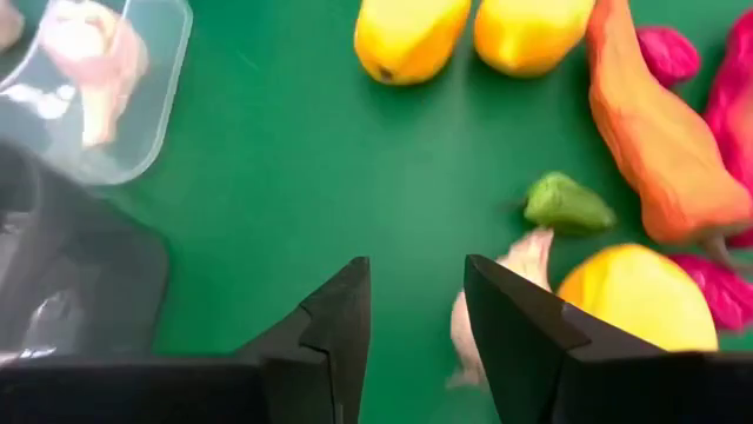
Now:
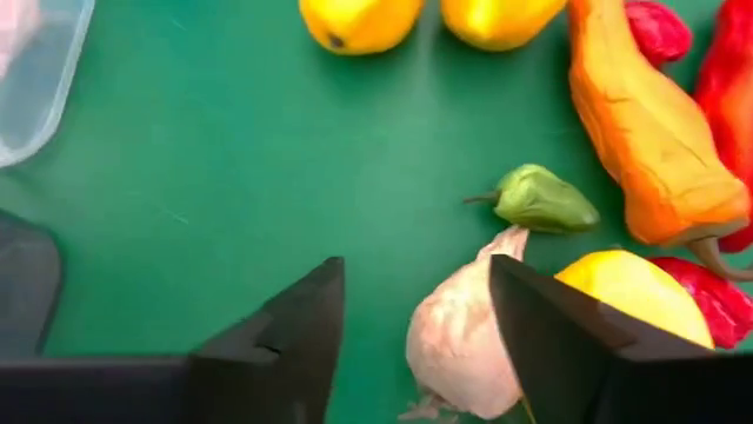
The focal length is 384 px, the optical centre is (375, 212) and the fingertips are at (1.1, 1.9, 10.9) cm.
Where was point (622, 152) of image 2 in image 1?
[636, 162]
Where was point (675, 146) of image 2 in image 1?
[683, 156]
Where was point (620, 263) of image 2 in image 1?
[632, 258]
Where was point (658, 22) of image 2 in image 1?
[669, 48]
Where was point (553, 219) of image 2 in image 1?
[576, 221]
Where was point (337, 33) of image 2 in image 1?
[386, 67]
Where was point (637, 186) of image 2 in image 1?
[649, 191]
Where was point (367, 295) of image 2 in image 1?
[413, 287]
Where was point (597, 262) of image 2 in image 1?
[612, 257]
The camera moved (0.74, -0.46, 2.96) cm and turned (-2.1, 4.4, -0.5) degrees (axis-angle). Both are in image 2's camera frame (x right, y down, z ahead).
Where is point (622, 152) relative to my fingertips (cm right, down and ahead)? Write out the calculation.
Same point in image 1: (636, 162)
Lens distortion: small
Corrected for the turn = (636, 162) rotated by (2.1, -4.4, 0.5) degrees = (597, 152)
Shift in x = 597 - 622 = -25 px
Pixels from centre = 597 - 375 = 222 px
Depth = (focal length * move right - pixels from centre * move ahead) / shift = (384 * 0.74 - 222 * 2.96) / (-25) = (284.16 - 657.12) / (-25) = -372.96 / (-25) = 14.9 cm
Right of the camera = (x - centre x) * depth / focal length = (622 - 375) * 14.9 / 384 = 9.6 cm
Down from the camera = (y - centre y) * depth / focal length = (152 - 212) * 14.9 / 384 = -2.3 cm
Offset = (right, down, depth) - fingertips = (9.6, -2.3, 14.9) - (1.1, 1.9, 10.9) = (8.5, -4.2, 4.0) cm
Is that point where the fingertips would close? no
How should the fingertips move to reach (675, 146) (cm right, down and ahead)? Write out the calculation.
Same point in image 1: (683, 156)
Lens distortion: small
Corrected for the turn = (683, 156) rotated by (2.1, -4.4, 0.5) degrees = (639, 148)
Shift in x = 639 - 675 = -36 px
Pixels from centre = 639 - 375 = 264 px
Depth = (focal length * move right - pixels from centre * move ahead) / shift = (384 * 0.74 - 264 * 2.96) / (-36) = (284.16 - 781.44) / (-36) = -497.28 / (-36) = 13.8 cm
Right of the camera: about 11.0 cm
Down from the camera: about -2.4 cm
Offset = (right, down, depth) - fingertips = (11.0, -2.4, 13.8) - (1.1, 1.9, 10.9) = (9.9, -4.3, 2.9) cm
Is that point where the fingertips would close? no
